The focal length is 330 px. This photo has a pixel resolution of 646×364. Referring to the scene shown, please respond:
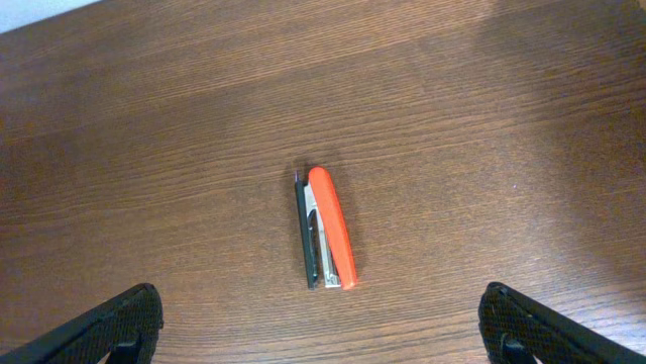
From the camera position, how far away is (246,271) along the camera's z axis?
0.31 meters

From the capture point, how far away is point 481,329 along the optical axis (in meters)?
0.10

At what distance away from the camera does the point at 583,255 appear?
0.822 feet

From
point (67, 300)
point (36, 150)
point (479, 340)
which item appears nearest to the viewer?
point (479, 340)

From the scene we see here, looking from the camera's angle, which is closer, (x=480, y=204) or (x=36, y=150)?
(x=480, y=204)

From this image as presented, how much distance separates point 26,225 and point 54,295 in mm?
89

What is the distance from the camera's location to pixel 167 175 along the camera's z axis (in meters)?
0.34

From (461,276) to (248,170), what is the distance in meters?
0.21

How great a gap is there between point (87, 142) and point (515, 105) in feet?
1.44

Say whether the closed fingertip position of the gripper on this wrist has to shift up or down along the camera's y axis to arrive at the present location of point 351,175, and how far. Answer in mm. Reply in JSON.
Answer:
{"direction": "up", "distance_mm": 41}

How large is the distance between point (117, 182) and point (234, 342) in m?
0.21

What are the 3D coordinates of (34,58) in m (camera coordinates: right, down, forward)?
(-0.355, -0.154, 0.399)

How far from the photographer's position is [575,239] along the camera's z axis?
25.3 cm

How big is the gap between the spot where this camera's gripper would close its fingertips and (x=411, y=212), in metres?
0.20

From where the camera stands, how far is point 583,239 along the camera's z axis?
252 millimetres

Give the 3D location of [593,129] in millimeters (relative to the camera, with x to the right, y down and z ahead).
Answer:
(217, -43, 261)

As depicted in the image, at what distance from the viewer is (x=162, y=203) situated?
1.097 feet

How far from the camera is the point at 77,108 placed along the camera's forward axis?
374 mm

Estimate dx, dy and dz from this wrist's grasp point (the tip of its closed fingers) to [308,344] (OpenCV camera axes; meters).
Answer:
(-0.012, 0.107, 0.190)

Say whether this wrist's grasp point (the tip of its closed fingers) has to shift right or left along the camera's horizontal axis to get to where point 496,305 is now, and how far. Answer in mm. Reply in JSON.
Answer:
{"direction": "right", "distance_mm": 47}

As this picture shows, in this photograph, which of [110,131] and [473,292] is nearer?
[473,292]

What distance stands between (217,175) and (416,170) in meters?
0.19

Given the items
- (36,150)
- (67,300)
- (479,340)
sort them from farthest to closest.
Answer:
(36,150), (67,300), (479,340)

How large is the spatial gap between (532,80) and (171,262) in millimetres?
371

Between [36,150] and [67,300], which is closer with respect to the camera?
[67,300]

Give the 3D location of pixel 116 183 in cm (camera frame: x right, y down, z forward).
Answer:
(-22.2, 0.0, 34.9)

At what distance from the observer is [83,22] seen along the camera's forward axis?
390 millimetres
